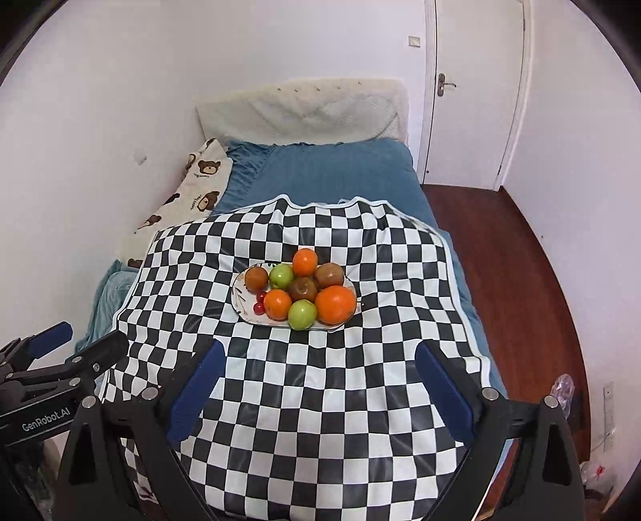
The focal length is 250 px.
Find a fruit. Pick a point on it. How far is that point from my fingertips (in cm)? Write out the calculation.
Where the fingertips would meet: pixel (320, 339), depth ≈ 12.9 cm
Fruit: pixel (301, 315), depth ≈ 45.9 cm
Forward = object depth − fingertip depth = 45.9 − 12.9 = 33.0 cm
Right of the fingertips ≈ -3.3 cm
Down from the fingertips ≈ 4.6 cm
Total distance = √(forward² + right² + down²) = √(33.0² + (-3.3)² + 4.6²) = 33.5 cm
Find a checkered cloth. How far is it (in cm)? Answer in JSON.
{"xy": [315, 424], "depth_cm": 35.4}
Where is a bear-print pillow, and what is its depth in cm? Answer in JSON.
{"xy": [203, 185], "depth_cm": 129.8}
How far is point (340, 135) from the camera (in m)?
1.57
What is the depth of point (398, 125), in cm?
146.0
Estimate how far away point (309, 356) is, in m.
0.45
